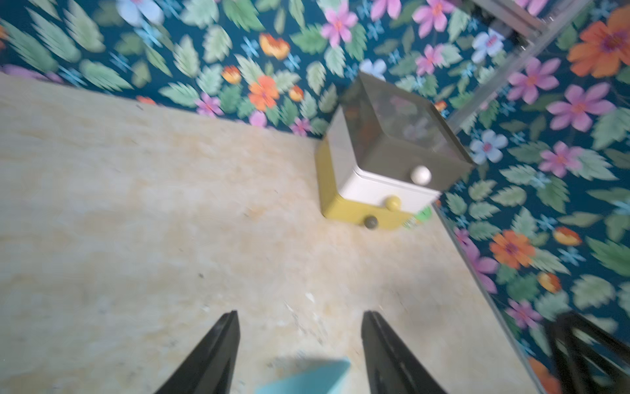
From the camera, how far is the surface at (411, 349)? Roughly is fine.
Roughly 0.39 m.
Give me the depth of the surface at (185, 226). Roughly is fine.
Roughly 0.37 m.
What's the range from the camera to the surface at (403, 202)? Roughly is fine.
The surface at (403, 202) sits about 0.46 m away.
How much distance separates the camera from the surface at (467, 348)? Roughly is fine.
0.44 m, roughly.
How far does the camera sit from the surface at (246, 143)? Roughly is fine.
Around 0.54 m.
